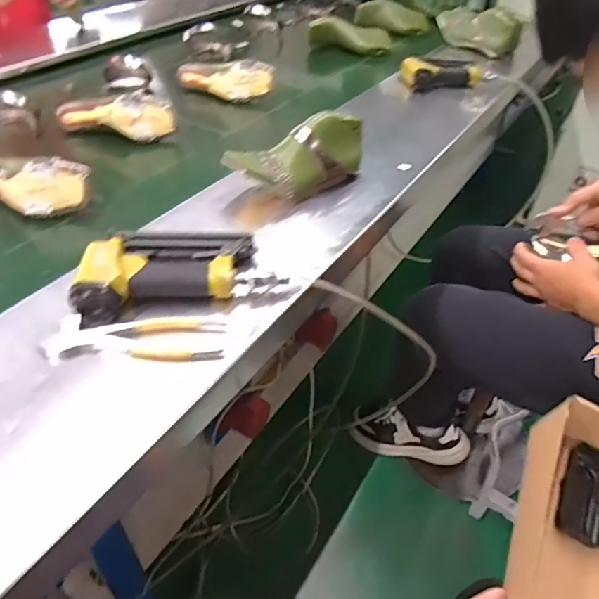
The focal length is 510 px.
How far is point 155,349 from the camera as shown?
521 millimetres

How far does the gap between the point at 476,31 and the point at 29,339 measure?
133.6 cm

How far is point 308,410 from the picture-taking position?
0.994 m

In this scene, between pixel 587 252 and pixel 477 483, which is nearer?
pixel 587 252

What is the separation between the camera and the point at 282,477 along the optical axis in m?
1.083

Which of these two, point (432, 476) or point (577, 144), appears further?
point (577, 144)

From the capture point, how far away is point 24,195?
0.723 metres

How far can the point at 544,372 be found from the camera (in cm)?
78.4

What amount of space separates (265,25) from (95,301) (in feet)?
4.132

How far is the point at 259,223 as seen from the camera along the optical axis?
0.760 meters

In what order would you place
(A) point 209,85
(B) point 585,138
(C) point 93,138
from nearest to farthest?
(C) point 93,138 → (A) point 209,85 → (B) point 585,138

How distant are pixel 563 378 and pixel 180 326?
58.1cm

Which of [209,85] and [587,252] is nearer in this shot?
[587,252]

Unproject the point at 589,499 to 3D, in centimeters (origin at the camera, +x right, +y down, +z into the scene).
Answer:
(32.2, 22.2, 56.2)

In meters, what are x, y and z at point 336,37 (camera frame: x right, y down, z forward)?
(0.103, -0.733, 1.417)

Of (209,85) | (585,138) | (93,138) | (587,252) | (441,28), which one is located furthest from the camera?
(585,138)

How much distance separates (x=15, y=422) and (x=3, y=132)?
2.385 ft

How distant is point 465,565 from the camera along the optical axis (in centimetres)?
111.9

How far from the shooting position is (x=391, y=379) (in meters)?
1.206

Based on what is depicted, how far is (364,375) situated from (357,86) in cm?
109.6

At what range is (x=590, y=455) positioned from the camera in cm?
56.8

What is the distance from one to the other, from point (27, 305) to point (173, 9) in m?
1.863

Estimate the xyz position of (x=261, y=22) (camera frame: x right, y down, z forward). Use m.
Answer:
(-0.111, -0.818, 1.491)
